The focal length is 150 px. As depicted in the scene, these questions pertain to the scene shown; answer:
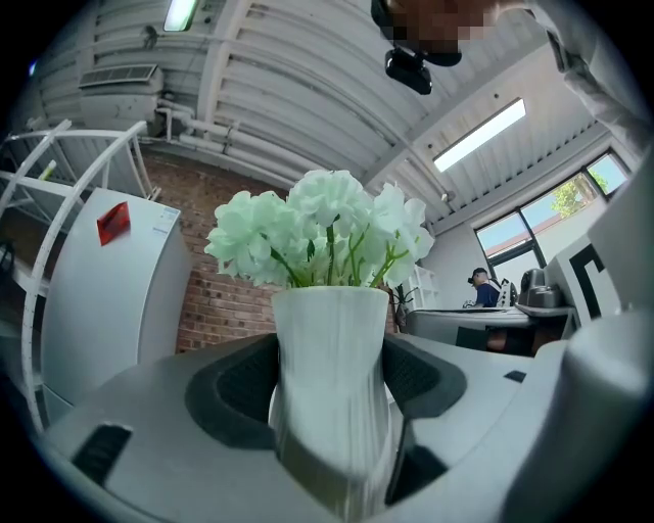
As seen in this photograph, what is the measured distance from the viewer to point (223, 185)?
1228 mm

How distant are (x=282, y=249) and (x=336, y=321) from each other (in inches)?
1.68

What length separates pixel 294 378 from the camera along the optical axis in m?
0.062

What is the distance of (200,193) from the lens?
1081 mm

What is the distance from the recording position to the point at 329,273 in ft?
0.250

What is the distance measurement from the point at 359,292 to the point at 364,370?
0.124ft

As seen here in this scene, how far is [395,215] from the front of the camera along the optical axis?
0.253ft

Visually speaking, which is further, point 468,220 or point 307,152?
point 468,220

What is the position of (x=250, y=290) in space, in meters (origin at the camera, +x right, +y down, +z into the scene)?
(-0.578, 0.230, 1.078)

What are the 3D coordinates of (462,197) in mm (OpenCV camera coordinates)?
(2229, -1039, 1972)

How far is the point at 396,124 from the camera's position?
1.208 m

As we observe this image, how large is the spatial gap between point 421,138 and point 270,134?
156.7cm

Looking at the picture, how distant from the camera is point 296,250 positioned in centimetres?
7.7

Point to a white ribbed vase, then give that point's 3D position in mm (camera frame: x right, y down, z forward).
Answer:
(330, 388), at (1, 57, 56)

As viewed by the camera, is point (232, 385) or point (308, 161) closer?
point (232, 385)

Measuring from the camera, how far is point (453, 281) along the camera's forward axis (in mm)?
2082

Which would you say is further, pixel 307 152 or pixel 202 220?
pixel 307 152

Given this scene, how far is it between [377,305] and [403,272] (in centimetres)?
3.1
